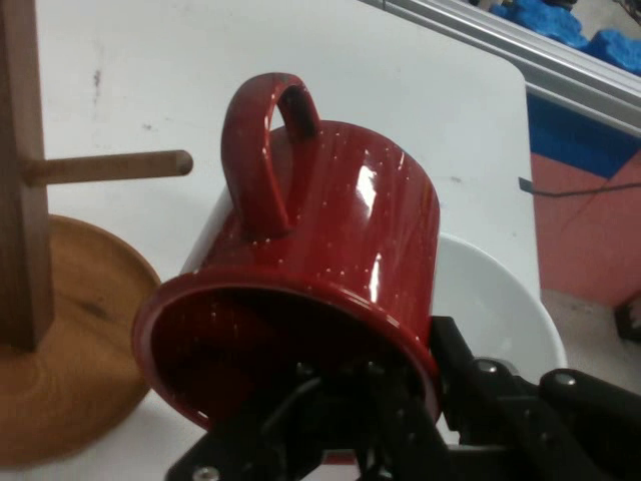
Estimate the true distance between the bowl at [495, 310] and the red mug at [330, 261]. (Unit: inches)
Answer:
Estimated: 11.7 inches.
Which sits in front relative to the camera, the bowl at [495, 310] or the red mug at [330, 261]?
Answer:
The red mug is closer to the camera.
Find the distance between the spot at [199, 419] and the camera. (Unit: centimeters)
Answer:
Estimated at 18.2 centimeters.
